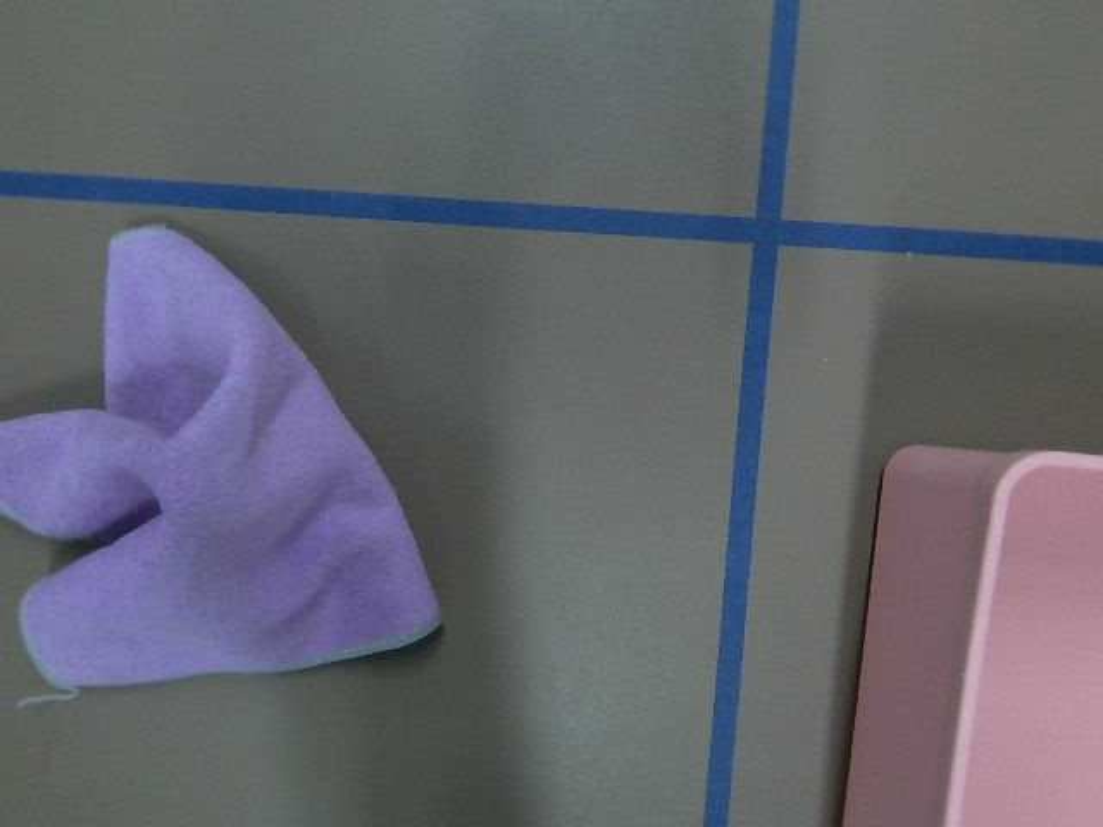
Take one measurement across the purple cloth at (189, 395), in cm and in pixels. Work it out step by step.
True size: about 17.7 cm
Edge pixels: (159, 228), (239, 670)
Size in the image = sqrt((239 - 159)^2 + (670 - 228)^2) = 449 px
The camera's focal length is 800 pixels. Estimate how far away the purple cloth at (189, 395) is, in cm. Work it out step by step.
Distance from the camera = focal length * true size / size in the image = 800 * 17.7 / 449 = 31.5 cm
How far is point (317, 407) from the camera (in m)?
0.293
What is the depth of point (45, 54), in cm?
31.9
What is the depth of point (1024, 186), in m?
0.312
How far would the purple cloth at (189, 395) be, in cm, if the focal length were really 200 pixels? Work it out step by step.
Distance from the camera = focal length * true size / size in the image = 200 * 17.7 / 449 = 7.9 cm
